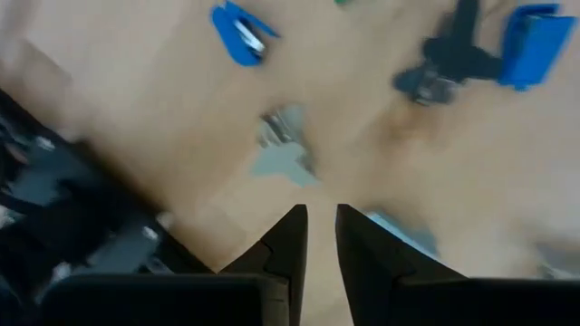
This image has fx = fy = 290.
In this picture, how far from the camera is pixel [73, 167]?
The depth is 22.2 centimeters.
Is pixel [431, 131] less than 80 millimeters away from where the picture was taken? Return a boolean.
False
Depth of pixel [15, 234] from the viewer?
The camera is 19.0 centimeters from pixel [15, 234].
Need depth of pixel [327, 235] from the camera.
Roughly 22.2 centimeters from the viewpoint.
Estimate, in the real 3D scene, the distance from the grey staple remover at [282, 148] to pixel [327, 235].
approx 7.5 centimeters
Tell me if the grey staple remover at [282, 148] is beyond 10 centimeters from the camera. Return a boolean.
True
